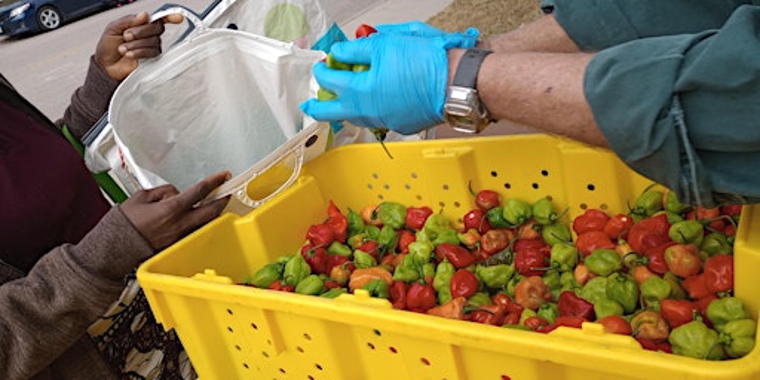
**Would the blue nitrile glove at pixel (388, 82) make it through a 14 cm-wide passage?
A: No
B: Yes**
B: Yes

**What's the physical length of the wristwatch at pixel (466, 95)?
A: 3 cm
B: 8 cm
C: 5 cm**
B: 8 cm

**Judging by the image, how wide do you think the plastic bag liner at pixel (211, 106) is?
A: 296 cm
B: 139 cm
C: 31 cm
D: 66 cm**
C: 31 cm

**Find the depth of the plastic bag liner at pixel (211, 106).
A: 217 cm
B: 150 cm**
B: 150 cm

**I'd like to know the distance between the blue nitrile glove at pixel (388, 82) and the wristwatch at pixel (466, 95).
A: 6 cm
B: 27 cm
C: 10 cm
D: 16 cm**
C: 10 cm

